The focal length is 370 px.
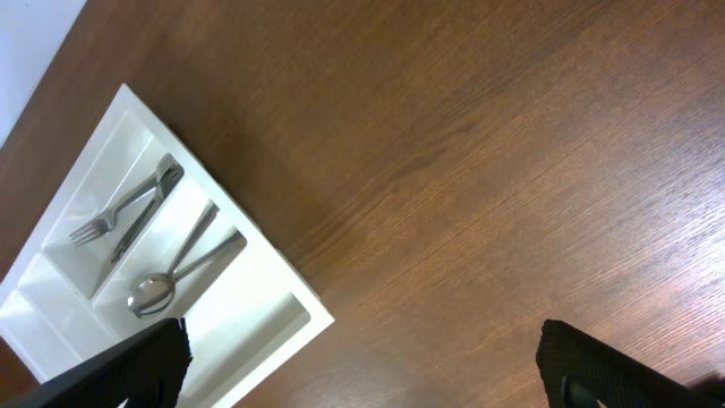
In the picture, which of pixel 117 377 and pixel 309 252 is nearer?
pixel 117 377

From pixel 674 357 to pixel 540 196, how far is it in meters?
0.191

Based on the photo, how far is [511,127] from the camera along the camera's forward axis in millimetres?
339

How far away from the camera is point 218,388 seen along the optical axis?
456 millimetres

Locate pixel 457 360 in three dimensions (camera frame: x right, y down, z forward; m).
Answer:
(0.105, 0.169, 0.392)

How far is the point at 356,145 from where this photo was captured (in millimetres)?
382

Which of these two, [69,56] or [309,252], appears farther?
[69,56]

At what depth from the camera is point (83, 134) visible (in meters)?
0.478

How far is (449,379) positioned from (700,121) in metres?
0.331

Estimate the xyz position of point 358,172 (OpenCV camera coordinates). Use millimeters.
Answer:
(-1, -31, 386)

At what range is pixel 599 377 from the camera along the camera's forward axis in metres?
0.071

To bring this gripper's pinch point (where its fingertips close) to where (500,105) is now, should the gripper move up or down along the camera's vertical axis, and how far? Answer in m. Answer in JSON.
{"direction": "up", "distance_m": 0.124}

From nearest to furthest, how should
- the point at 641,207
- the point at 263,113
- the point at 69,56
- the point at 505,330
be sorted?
the point at 641,207, the point at 505,330, the point at 263,113, the point at 69,56

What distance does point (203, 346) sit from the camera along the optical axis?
475mm

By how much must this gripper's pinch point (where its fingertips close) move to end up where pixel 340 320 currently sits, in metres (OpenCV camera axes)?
(-0.022, 0.099, 0.327)

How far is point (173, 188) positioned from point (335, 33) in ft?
0.779

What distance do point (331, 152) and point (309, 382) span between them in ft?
0.921

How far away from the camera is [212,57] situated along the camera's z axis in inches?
16.11

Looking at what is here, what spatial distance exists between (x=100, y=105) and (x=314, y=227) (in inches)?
12.63

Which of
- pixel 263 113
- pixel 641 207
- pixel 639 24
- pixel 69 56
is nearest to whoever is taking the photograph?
pixel 639 24

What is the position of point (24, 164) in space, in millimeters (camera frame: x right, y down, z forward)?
(-474, -54, 515)

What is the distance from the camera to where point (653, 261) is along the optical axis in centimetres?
32.6

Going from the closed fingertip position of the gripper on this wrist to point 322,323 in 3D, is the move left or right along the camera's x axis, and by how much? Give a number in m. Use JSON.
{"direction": "left", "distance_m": 0.037}

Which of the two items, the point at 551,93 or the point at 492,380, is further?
the point at 492,380

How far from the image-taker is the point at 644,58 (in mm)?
302

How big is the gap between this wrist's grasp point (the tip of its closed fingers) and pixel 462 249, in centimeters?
29.5

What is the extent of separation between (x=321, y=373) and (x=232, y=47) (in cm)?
38.9
